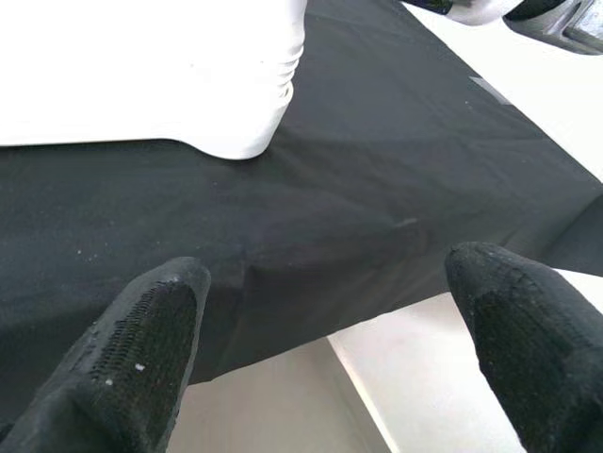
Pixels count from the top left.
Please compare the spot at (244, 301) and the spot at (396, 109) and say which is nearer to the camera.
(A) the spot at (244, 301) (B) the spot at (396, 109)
(A)
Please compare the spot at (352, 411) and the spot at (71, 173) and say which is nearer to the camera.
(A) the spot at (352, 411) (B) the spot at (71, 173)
(B)
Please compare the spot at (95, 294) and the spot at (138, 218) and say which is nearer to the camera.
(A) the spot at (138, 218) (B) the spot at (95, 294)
(B)
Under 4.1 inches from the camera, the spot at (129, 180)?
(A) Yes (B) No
(B)
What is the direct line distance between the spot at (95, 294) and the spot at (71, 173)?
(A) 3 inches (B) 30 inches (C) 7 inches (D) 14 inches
(A)
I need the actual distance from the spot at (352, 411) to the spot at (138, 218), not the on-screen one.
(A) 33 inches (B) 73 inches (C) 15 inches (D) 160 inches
(A)
